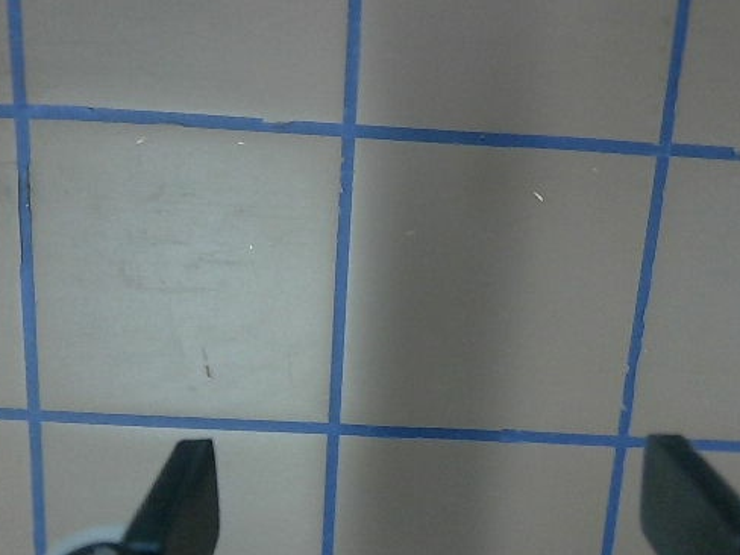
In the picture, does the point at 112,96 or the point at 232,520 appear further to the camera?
the point at 232,520

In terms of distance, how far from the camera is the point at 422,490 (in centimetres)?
59.1

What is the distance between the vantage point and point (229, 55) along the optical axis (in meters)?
0.51

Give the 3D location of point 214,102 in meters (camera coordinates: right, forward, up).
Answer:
(-0.113, 0.518, 0.128)

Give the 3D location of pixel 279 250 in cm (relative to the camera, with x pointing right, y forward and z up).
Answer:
(-6.9, 54.3, 2.0)

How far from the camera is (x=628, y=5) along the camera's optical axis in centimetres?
51.1

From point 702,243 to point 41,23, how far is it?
1.700 ft

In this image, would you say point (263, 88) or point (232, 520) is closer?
point (263, 88)

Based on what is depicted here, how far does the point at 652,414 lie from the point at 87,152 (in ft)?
1.61

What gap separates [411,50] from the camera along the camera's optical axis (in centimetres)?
51.4

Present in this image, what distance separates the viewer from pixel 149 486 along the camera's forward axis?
58.3 cm

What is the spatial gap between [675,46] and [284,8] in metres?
0.29

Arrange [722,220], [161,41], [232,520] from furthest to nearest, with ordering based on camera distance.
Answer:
[232,520] → [722,220] → [161,41]

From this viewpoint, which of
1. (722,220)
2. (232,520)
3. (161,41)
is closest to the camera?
(161,41)

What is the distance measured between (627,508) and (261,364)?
332mm

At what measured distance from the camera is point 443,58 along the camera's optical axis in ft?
1.69

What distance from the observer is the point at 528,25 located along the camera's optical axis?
512 millimetres

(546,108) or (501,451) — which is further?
(501,451)

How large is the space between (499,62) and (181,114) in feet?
0.77

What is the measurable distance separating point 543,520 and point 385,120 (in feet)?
1.18

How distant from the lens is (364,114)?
0.52 m

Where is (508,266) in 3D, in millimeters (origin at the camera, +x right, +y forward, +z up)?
(108, 551, 9)

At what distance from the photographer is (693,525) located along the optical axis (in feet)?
0.39
